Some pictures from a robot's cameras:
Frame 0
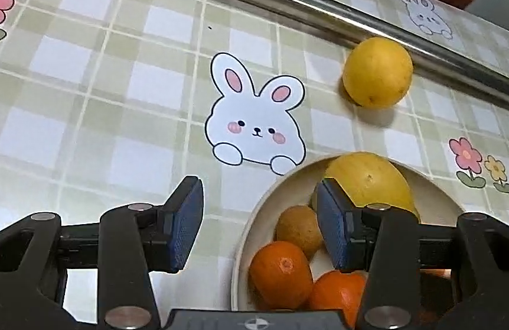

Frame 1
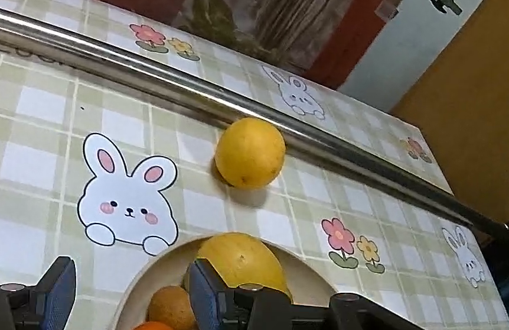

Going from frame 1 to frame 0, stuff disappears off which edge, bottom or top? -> top
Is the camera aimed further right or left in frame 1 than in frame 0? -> right
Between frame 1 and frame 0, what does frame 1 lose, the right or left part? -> left
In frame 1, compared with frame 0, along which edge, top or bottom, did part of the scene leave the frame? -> bottom
